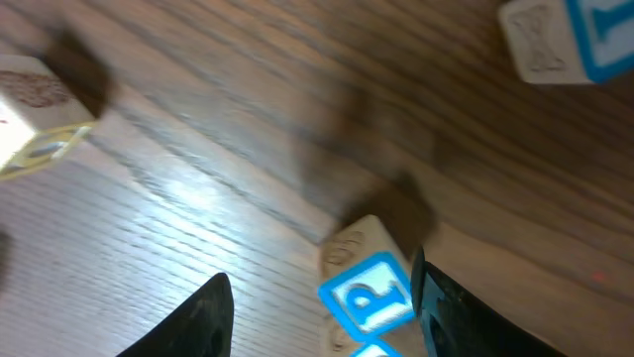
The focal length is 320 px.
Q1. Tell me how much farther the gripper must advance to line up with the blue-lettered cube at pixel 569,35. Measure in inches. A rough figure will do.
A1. 1 inch.

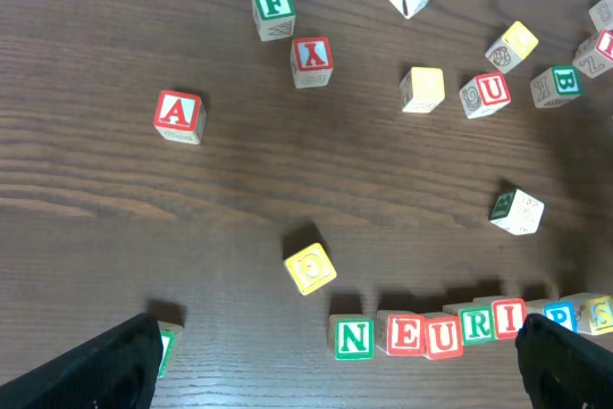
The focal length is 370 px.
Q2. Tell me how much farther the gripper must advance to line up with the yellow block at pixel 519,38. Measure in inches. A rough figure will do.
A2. 12 inches.

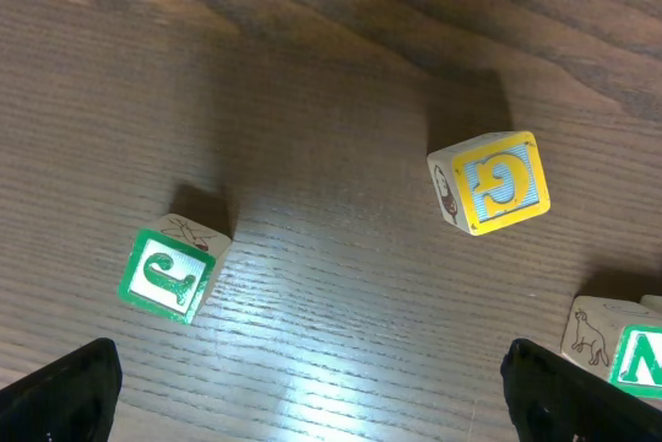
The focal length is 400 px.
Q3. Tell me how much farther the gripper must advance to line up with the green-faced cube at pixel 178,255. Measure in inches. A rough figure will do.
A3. 2 inches.

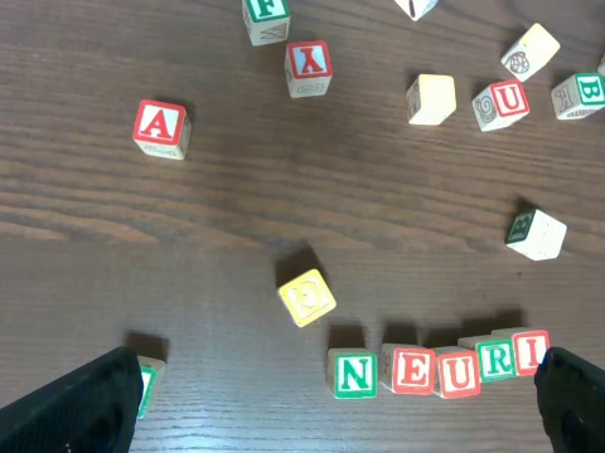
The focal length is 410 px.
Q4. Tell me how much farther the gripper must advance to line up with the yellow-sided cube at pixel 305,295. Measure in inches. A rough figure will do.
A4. 6 inches.

